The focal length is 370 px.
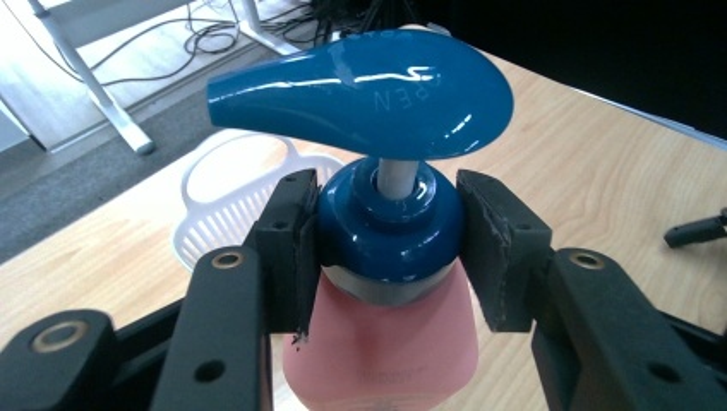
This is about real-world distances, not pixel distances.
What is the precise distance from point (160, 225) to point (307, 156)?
193 millimetres

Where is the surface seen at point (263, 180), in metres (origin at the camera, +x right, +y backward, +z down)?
(-0.079, -0.291, -0.020)

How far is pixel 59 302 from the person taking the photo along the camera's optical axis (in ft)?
1.097

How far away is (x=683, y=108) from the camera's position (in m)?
1.103

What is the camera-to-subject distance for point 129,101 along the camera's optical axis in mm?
1528

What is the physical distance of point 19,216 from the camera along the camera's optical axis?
120.1cm

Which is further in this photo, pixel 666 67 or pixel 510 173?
pixel 666 67

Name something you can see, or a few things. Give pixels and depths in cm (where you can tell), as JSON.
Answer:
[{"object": "white basket", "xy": [223, 206], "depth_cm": 28.4}, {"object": "pump bottle", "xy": [378, 334]}]

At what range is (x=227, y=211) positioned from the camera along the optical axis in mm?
289

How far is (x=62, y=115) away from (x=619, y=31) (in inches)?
79.06

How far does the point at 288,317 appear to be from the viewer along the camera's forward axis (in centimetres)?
7.5

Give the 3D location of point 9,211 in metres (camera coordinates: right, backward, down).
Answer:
(-1.163, -1.214, 0.019)

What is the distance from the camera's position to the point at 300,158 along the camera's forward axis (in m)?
0.298

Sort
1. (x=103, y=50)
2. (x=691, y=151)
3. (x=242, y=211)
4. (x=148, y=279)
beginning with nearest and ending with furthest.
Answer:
(x=242, y=211), (x=148, y=279), (x=691, y=151), (x=103, y=50)

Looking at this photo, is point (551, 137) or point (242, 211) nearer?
point (242, 211)

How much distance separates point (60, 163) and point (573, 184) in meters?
1.622

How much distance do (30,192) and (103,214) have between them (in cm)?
122.2

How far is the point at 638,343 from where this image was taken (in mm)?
50
